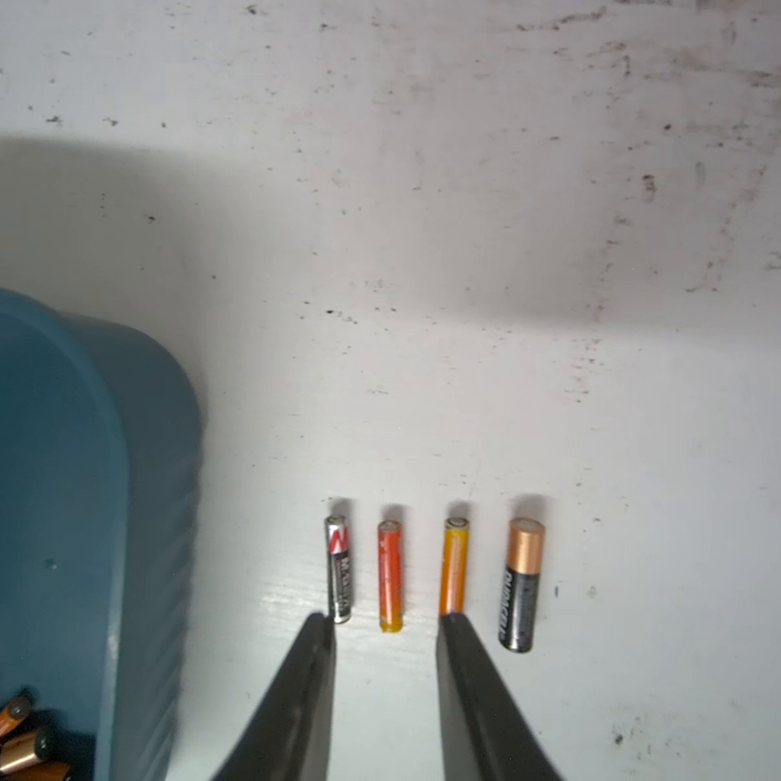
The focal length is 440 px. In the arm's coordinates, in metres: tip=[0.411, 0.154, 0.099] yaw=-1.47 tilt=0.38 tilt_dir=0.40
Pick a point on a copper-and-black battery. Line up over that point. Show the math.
Copper-and-black battery: pixel (519, 595)
Where the gripper would land: (402, 494)
Error right in the picture ≈ 0.048 m
Error up in the picture ≈ -0.031 m
Picture right, in the arm's axes = (cos(yaw), sin(yaw)) = (cos(-1.47), sin(-1.47)) = (0.101, -0.995)
Picture up, in the arm's axes = (-sin(yaw), cos(yaw)) = (0.995, 0.101)
Move = error right × picture right + error up × picture up = 0.048 × (0.101, -0.995) + (-0.031) × (0.995, 0.101) = (-0.026, -0.051) m
New position = tip + move = (0.411, 0.154) + (-0.026, -0.051) = (0.385, 0.103) m
Distance to move = √((-0.026)² + (-0.051)²) = 0.057 m
Lined up to begin with (within 0.02 m)? 0.057 ≥ 0.02, so no
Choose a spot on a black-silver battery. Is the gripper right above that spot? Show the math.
Black-silver battery: pixel (337, 524)
Where the gripper would land: (402, 494)
Error right in the picture ≈ -0.026 m
Error up in the picture ≈ -0.010 m
Picture right, in the arm's axes = (cos(yaw), sin(yaw)) = (cos(-1.47), sin(-1.47)) = (0.101, -0.995)
Picture up, in the arm's axes = (-sin(yaw), cos(yaw)) = (0.995, 0.101)
Move = error right × picture right + error up × picture up = -0.026 × (0.101, -0.995) + (-0.010) × (0.995, 0.101) = (-0.013, 0.025) m
New position = tip + move = (0.411, 0.154) + (-0.013, 0.025) = (0.398, 0.179) m
Distance to move = √((-0.013)² + 0.025²) = 0.028 m
Lined up (within 0.02 m)? 0.028 ≥ 0.02, so no
